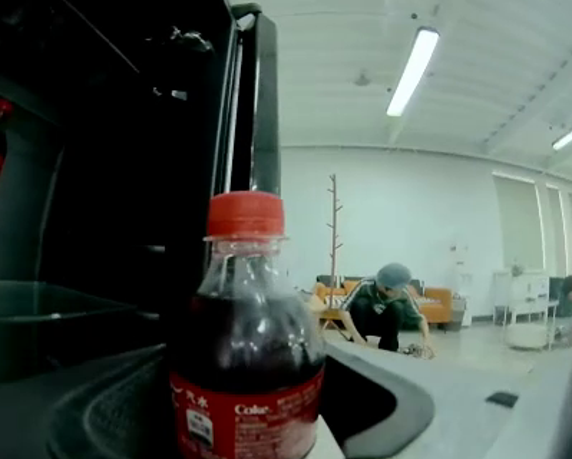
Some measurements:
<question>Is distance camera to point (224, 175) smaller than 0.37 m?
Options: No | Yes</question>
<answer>Yes</answer>
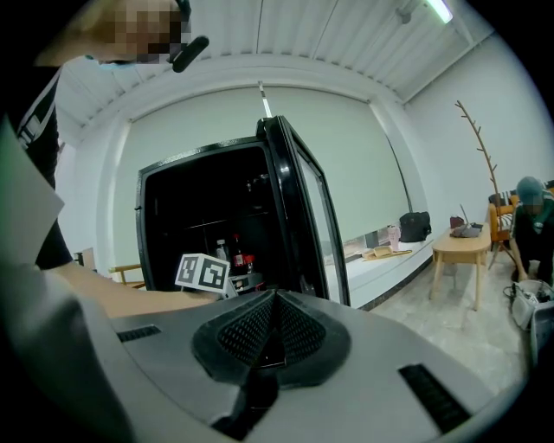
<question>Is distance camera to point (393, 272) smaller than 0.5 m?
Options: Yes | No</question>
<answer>No</answer>
